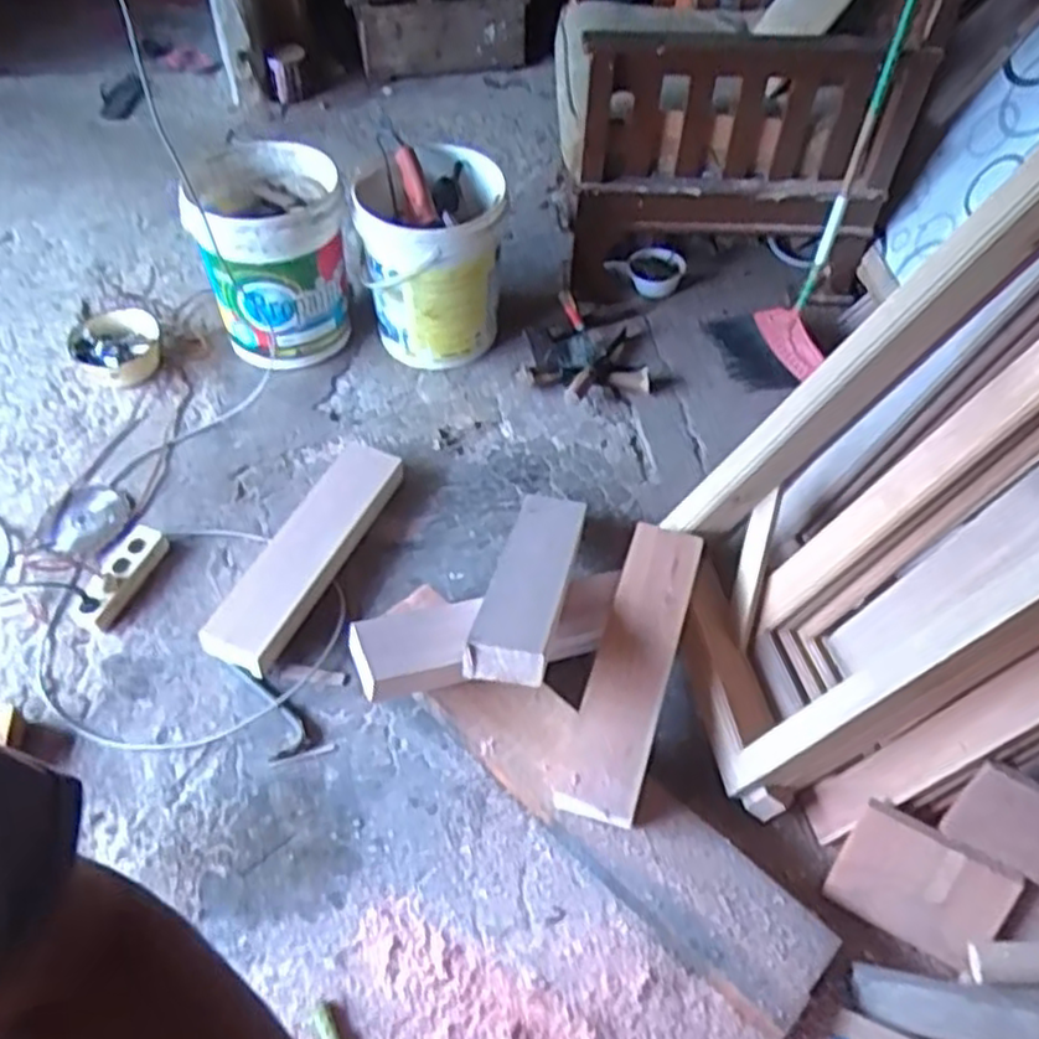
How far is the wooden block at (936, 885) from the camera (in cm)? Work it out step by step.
Edge pixels: (843, 844), (1000, 930)
True span ≈ 24.3 cm
Apparent span = √((1000 - 843)² + (930 - 844)²) = 179 px
Focal length ≈ 890 px
Depth = focal length × true span / apparent span = 890 × 24.3 / 179 = 120.8 cm
